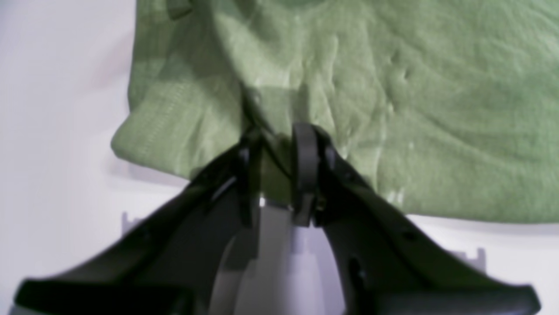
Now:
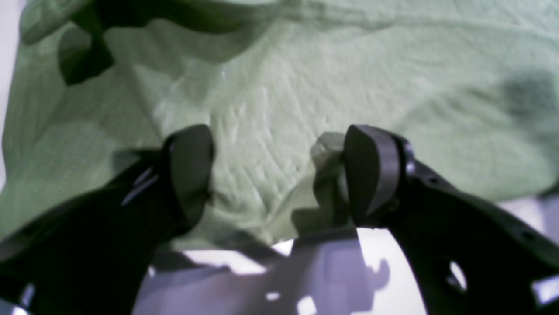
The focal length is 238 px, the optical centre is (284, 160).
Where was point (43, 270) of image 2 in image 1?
on the gripper
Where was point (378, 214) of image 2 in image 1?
on the gripper
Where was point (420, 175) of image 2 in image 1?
on the gripper
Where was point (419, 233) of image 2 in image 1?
on the gripper
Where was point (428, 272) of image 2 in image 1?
on the gripper
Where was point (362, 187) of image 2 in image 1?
on the gripper
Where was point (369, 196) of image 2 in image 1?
on the gripper
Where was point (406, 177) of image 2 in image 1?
on the gripper
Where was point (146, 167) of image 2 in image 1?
on the gripper
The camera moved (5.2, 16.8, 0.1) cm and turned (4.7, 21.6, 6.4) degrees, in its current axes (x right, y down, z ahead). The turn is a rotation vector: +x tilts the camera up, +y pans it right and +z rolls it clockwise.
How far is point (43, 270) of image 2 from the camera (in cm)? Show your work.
In image 1: it moves with the camera, so can't triangulate
Depth by eye: about 4.5 cm
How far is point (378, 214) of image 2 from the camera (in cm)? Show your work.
In image 1: it moves with the camera, so can't triangulate
Depth by eye: about 7.8 cm
